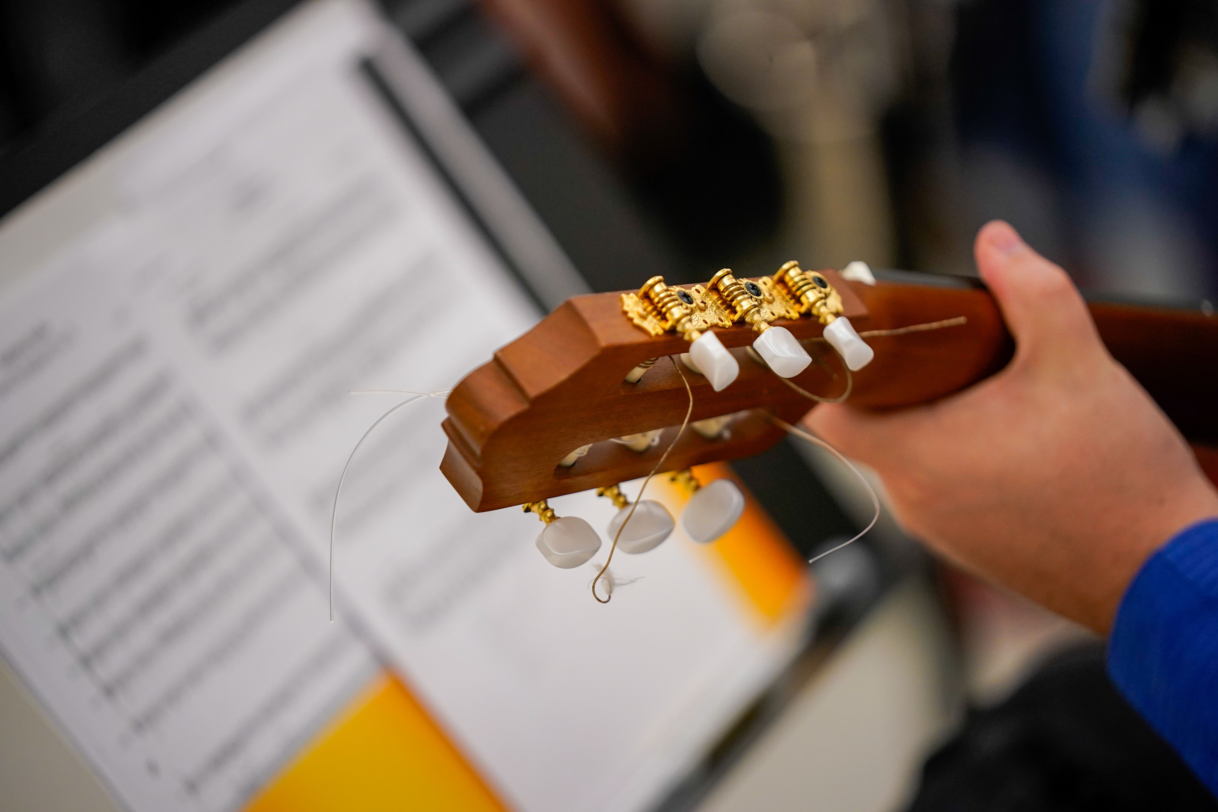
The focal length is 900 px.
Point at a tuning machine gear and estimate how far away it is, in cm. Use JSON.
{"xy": [686, 324], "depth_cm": 30.8}
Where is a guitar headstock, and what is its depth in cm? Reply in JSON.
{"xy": [609, 409], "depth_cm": 31.7}
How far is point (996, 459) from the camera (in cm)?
43.4
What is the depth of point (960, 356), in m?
0.44
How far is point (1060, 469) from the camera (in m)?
0.43
